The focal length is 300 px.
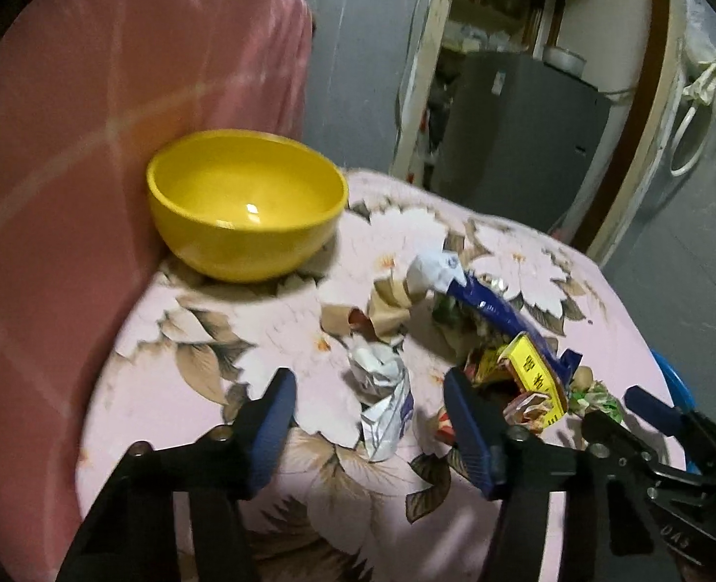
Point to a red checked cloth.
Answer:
(96, 113)

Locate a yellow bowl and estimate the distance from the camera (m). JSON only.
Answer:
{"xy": [246, 202], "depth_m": 0.242}

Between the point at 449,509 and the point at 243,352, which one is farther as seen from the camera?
the point at 243,352

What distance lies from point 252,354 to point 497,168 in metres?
1.087

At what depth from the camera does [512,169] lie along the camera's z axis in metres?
0.942

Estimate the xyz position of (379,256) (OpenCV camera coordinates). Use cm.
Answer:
(1.7, -2.6, 23.1)

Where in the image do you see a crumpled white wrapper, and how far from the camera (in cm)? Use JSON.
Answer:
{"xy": [382, 393], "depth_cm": 12.6}

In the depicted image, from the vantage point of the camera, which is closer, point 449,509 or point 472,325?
point 449,509

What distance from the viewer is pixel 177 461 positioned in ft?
0.200

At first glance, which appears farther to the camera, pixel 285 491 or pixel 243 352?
pixel 243 352

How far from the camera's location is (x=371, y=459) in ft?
0.387

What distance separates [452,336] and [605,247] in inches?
36.53

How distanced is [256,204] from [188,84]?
0.404 feet

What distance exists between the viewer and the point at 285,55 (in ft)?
0.910

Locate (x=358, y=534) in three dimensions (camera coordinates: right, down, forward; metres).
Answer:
(-0.001, 0.096, 0.090)

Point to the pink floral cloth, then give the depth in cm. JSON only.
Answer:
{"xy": [287, 359], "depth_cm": 15.5}

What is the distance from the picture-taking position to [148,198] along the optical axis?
0.504 ft

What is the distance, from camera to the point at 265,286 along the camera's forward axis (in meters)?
0.193

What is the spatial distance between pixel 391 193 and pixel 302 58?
0.923ft

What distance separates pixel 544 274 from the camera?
234 millimetres

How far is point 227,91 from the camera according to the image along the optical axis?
0.204 metres
